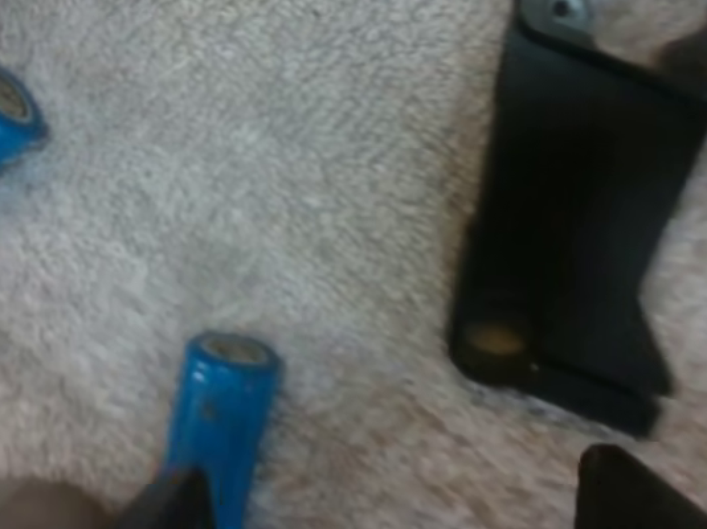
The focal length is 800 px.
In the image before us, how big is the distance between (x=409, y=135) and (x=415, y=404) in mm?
52

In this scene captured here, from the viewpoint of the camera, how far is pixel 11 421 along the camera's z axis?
0.172 metres

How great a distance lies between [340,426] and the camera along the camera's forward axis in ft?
0.527

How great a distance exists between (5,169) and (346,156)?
68 millimetres

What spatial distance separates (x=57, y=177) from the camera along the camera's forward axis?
0.521 feet

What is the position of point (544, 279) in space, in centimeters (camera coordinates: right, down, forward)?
(3.2, 0.3, 13.5)

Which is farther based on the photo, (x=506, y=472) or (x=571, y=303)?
(x=506, y=472)

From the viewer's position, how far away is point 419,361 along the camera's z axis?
0.155 metres

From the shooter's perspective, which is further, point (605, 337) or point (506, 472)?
point (506, 472)

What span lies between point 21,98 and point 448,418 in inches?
3.97

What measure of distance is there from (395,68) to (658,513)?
3.52 inches

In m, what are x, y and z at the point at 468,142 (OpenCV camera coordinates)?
(0.021, -0.022, 0.145)

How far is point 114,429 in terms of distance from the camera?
16.9cm

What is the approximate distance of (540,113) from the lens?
12.9 cm

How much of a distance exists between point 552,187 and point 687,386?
48 millimetres

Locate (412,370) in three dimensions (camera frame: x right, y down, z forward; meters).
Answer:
(0.011, 0.021, 0.155)

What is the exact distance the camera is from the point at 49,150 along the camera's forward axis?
0.517ft

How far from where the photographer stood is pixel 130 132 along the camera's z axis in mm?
154

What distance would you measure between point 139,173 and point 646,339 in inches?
3.82

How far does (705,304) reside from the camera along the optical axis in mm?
144

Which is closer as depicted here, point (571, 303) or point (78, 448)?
point (571, 303)
